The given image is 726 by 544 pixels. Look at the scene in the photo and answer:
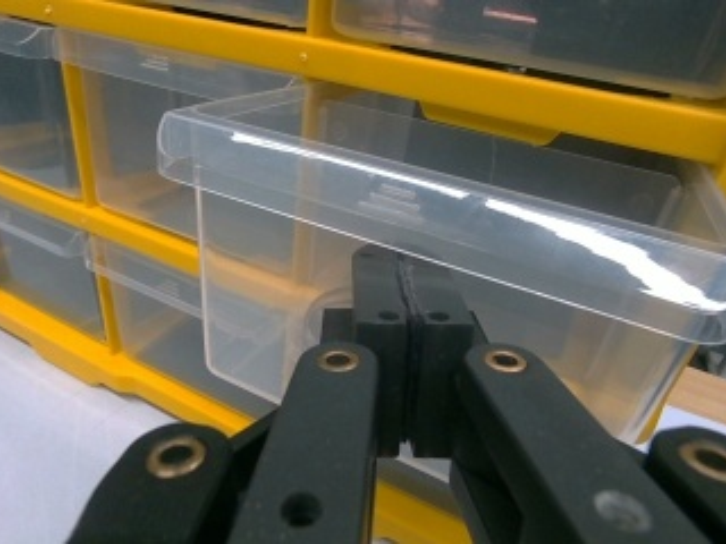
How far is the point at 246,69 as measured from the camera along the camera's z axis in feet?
0.551

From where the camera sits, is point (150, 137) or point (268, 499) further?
point (150, 137)

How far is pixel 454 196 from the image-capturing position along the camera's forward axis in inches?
3.53

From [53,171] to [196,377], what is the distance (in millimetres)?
129

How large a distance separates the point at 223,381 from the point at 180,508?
0.218 m

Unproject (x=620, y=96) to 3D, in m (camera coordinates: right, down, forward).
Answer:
(0.067, -0.046, 0.128)

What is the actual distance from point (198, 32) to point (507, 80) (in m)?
0.107

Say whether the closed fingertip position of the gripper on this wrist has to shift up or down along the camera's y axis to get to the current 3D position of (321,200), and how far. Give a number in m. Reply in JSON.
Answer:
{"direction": "up", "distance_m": 0.021}

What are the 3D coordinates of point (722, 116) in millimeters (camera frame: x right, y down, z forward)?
(87, -38, 120)

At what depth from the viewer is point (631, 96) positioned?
0.130m

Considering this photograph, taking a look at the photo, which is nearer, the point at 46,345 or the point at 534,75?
the point at 534,75

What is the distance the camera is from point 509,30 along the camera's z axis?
5.35 inches

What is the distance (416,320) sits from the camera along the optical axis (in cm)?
8.5

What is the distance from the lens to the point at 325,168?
0.318 ft

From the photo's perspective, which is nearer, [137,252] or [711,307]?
[711,307]

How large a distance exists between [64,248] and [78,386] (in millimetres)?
97

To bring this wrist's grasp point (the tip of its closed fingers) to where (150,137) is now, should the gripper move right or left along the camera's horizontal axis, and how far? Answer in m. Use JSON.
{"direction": "left", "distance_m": 0.098}

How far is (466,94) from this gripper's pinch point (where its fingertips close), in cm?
6.9

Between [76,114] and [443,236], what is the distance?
0.200 m

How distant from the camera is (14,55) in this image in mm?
205

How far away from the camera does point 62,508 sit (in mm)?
232

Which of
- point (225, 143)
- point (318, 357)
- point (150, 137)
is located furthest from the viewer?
point (150, 137)

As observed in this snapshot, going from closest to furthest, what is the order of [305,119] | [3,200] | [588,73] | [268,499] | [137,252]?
[268,499] < [588,73] < [305,119] < [137,252] < [3,200]

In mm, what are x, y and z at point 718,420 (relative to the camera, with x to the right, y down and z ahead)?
(254, 106, 355)

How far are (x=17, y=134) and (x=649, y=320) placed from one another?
0.945ft

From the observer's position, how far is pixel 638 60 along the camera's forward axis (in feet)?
0.417

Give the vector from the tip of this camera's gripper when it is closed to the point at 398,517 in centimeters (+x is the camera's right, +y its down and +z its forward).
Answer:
(0.9, 10.5, 11.1)
